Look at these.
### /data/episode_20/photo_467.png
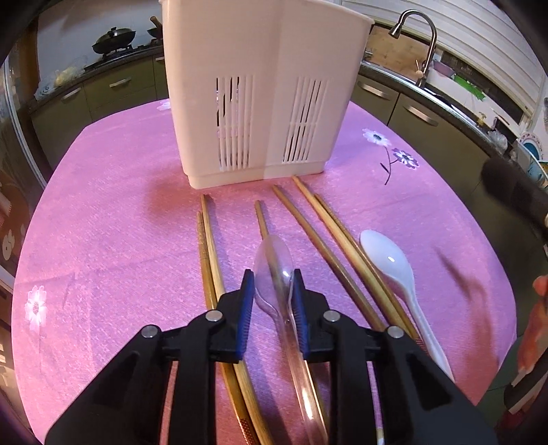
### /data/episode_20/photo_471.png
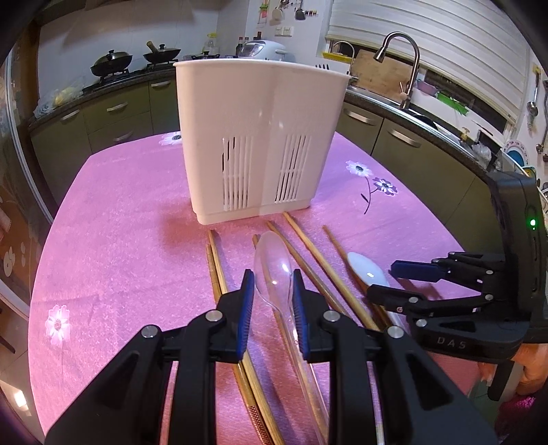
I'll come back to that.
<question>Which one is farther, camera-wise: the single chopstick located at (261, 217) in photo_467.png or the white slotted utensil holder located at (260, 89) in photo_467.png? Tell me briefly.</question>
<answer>The single chopstick is more distant.</answer>
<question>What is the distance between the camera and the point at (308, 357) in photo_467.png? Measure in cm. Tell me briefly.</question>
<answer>6.3 cm or so.</answer>
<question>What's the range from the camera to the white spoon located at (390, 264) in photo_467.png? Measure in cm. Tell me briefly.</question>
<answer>Maybe 14.4 cm.</answer>
